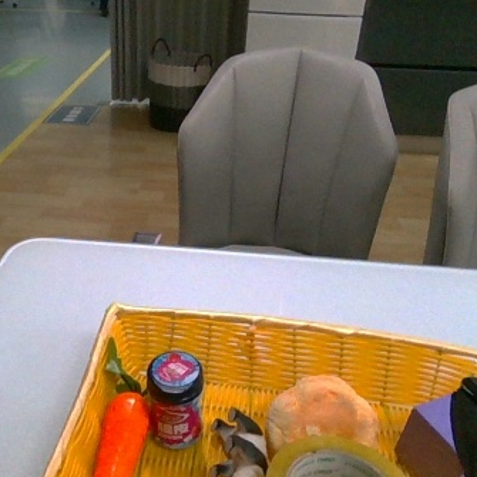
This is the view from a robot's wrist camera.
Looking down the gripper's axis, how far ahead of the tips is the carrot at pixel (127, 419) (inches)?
10.9 inches
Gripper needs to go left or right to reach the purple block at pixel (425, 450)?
right
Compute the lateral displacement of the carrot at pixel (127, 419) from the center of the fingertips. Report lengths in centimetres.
left by 4.1 centimetres
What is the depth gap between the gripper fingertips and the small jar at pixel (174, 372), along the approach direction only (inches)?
11.2 inches
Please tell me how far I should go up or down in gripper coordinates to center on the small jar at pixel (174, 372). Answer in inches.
down by 9.1 inches
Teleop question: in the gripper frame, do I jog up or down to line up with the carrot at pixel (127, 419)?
down
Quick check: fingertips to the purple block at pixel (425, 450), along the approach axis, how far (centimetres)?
24.8 centimetres
